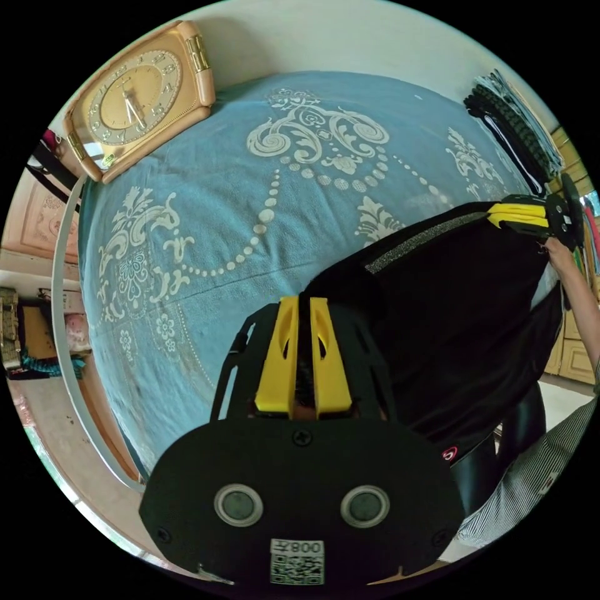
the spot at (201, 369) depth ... 22.9 centimeters
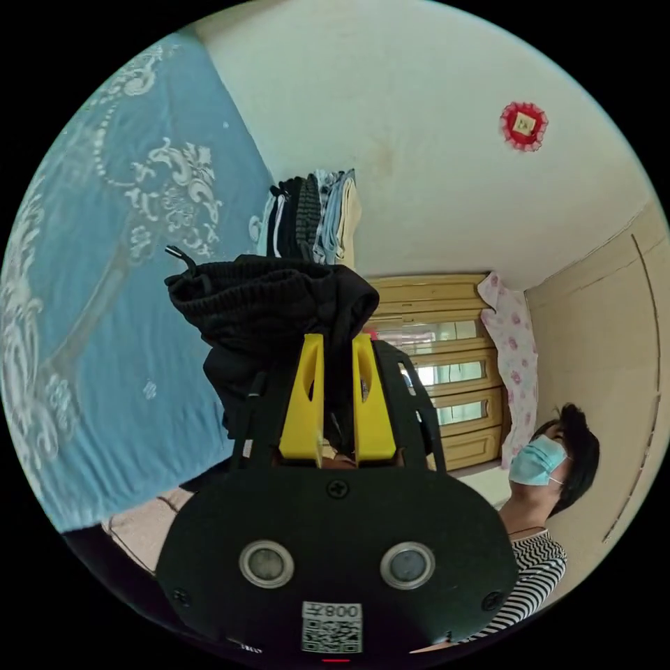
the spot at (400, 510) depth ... 4.1 centimeters
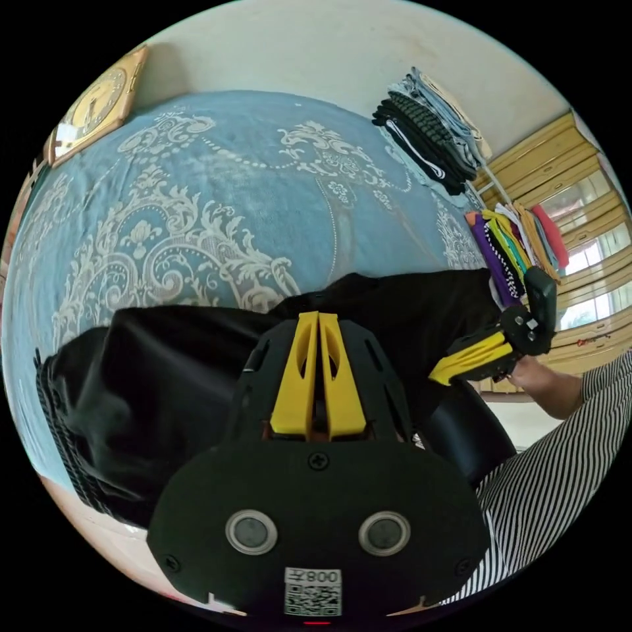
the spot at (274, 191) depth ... 27.2 centimeters
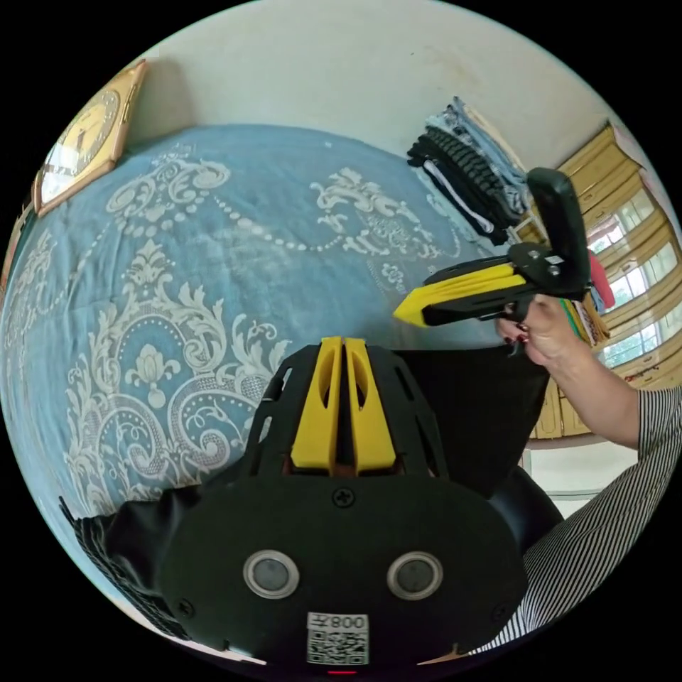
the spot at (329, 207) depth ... 32.2 centimeters
